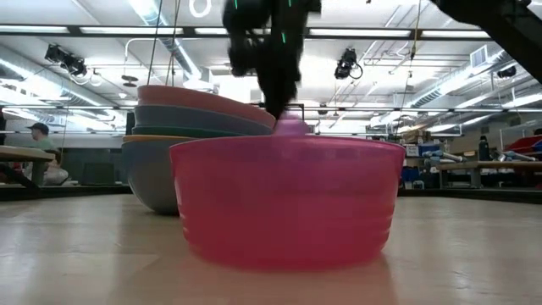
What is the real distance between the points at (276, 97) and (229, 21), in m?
0.15
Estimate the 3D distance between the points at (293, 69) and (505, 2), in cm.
31.1
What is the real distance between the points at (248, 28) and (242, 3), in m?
0.04
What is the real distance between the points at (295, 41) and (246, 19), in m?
0.09
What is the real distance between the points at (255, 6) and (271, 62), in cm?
13.5
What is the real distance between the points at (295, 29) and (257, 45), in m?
0.10
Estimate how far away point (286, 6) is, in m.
0.42
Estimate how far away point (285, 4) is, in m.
0.42
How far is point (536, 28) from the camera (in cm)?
37.3
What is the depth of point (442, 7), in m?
0.44
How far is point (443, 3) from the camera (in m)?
0.43
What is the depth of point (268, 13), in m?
0.45
